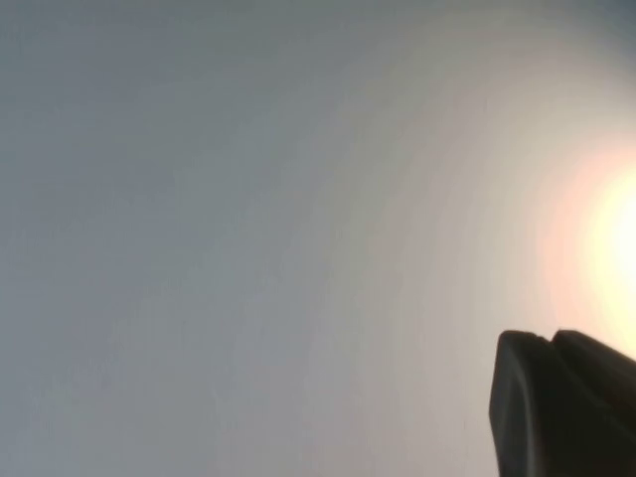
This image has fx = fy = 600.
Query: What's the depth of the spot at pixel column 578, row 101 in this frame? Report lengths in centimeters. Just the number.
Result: 120.8
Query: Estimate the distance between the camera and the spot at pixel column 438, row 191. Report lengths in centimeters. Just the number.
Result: 104.8
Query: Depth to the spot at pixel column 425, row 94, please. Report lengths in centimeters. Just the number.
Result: 109.1
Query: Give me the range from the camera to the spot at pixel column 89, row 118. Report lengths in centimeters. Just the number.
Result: 85.7
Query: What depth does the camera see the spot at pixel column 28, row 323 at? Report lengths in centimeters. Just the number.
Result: 75.8
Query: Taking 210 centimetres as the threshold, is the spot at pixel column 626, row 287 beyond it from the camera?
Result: No.
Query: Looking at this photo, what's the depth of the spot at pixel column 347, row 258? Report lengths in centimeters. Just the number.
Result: 95.6
